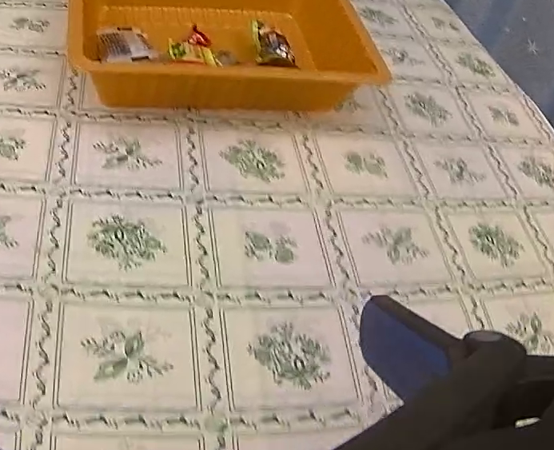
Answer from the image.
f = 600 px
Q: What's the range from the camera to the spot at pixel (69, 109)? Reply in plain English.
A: Seen from the camera, the spot at pixel (69, 109) lies at a depth of 18 in.
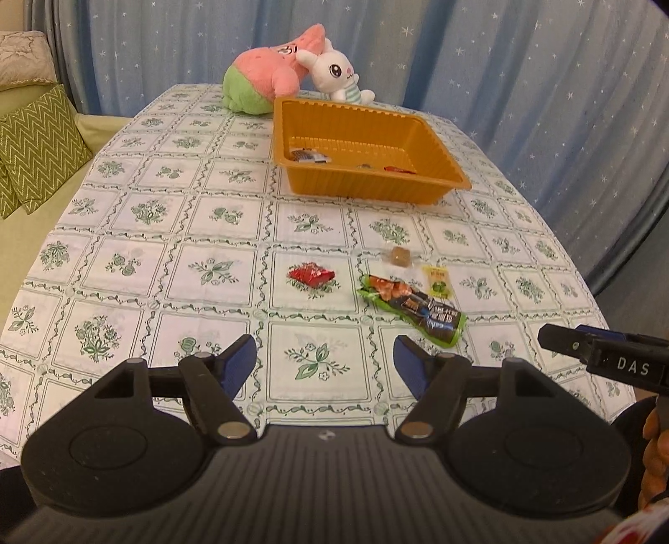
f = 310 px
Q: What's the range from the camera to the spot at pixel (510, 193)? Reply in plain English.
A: Seen from the camera, the spot at pixel (510, 193) lies at a depth of 21 in.
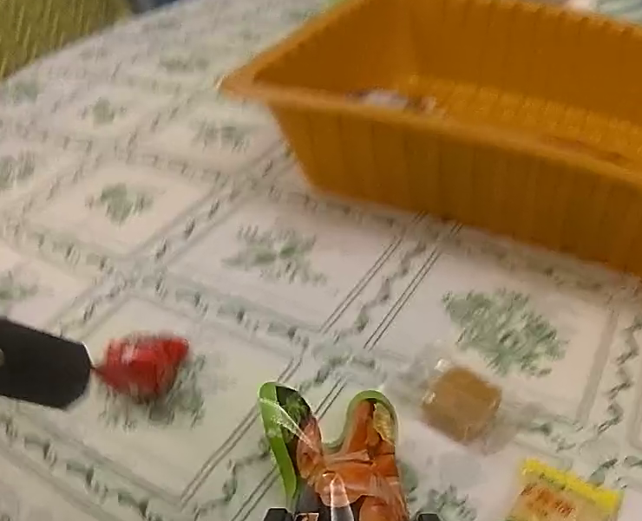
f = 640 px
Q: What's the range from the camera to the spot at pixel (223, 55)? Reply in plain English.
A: Seen from the camera, the spot at pixel (223, 55) lies at a depth of 20 in.
